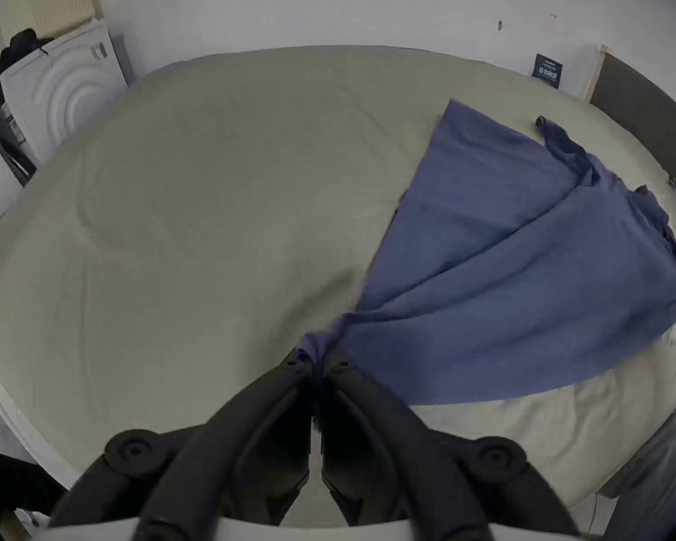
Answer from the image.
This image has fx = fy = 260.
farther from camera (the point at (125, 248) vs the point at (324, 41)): the point at (324, 41)
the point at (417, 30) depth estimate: 63.2 cm
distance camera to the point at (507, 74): 57.1 cm
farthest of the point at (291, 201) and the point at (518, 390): the point at (291, 201)
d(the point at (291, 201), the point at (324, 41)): 91.3 cm
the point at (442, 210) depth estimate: 20.8 cm
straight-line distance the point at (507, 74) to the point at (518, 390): 97.0 cm
